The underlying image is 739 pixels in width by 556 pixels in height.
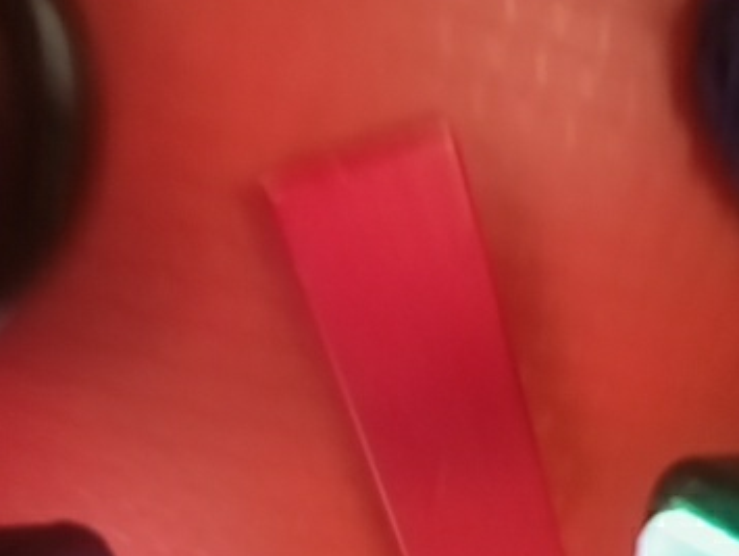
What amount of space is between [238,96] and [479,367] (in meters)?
0.062

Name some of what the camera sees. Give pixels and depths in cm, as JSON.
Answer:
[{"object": "block", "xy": [421, 371], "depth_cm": 12.2}]

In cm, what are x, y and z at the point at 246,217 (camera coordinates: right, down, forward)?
(-2.1, -1.1, 12.2)

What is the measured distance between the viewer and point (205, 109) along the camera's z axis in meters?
0.117

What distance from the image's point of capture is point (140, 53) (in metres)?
0.114

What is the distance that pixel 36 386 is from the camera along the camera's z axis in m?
0.126

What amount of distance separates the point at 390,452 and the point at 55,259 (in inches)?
2.70

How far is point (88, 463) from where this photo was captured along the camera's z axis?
13.1 centimetres

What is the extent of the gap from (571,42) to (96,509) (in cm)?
12.4

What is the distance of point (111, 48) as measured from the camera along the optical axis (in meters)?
0.113

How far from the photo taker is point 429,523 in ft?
0.427

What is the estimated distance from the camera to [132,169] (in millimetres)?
118

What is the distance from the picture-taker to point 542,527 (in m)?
0.132

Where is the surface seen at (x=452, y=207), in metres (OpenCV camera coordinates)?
(0.014, -0.012, 0.114)

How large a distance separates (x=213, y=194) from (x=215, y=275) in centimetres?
1.4
